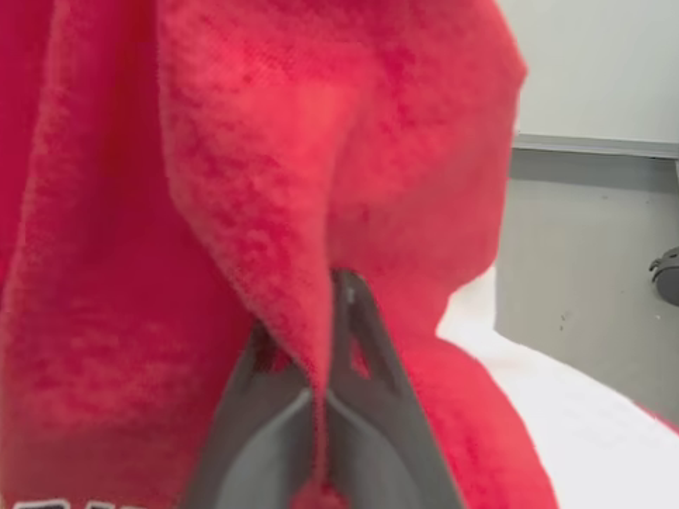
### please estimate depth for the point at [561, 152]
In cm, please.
95.7

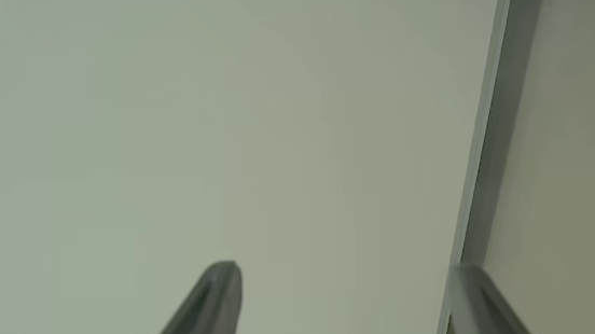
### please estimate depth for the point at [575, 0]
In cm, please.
70.8

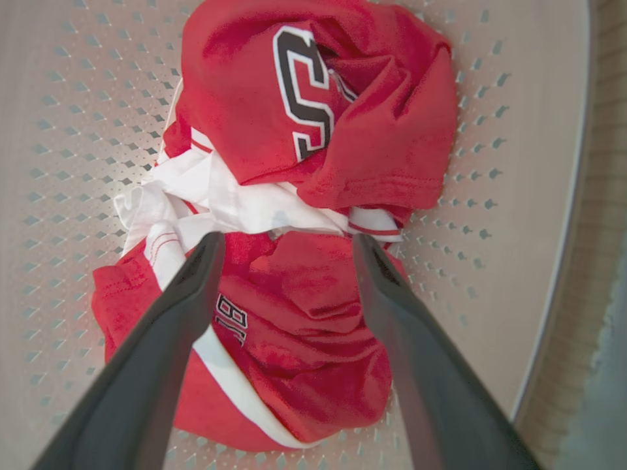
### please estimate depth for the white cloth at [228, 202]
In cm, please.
17.4

